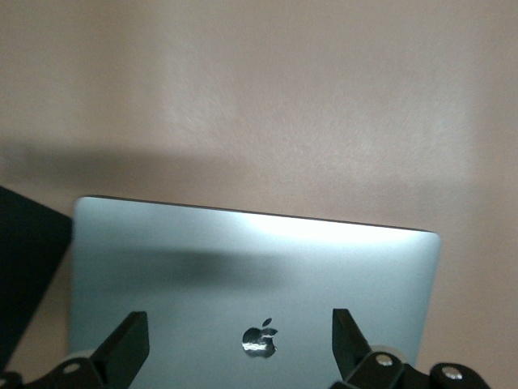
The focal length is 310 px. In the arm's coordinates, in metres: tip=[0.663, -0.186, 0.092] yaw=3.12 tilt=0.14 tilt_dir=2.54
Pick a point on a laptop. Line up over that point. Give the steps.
Laptop: at (238, 289)
Going straight down, the gripper lands at: (235, 256)
Error right in the image: about 0.002 m
Error up in the image: about -0.029 m
Image right, in the arm's axes = (cos(yaw), sin(yaw)) = (cos(3.12), sin(3.12)) = (-1.000, 0.022)
Image up, in the arm's axes = (-sin(yaw), cos(yaw)) = (-0.022, -1.000)
Move = error right * image right + error up * image up = 0.002 * (-1.000, 0.022) + (-0.029) * (-0.022, -1.000) = (-0.001, 0.029) m
Goal = tip + move = (0.663, -0.186) + (-0.001, 0.029) = (0.662, -0.157) m
Length of the move = sqrt((-0.001)^2 + 0.029^2) = 0.029 m
Lined up to begin with (within 0.02 m)? 0.029 >= 0.02, so no
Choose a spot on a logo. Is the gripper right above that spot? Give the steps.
Logo: at (257, 340)
Going straight down, the gripper lands at: (235, 256)
Error right in the image: about 0.017 m
Error up in the image: about -0.077 m
Image right, in the arm's axes = (cos(yaw), sin(yaw)) = (cos(3.12), sin(3.12)) = (-1.000, 0.022)
Image up, in the arm's axes = (-sin(yaw), cos(yaw)) = (-0.022, -1.000)
Move = error right * image right + error up * image up = 0.017 * (-1.000, 0.022) + (-0.077) * (-0.022, -1.000) = (-0.015, 0.077) m
Goal = tip + move = (0.663, -0.186) + (-0.015, 0.077) = (0.648, -0.109) m
Length of the move = sqrt((-0.015)^2 + 0.077^2) = 0.078 m
Lined up (within 0.02 m)? 0.078 >= 0.02, so no
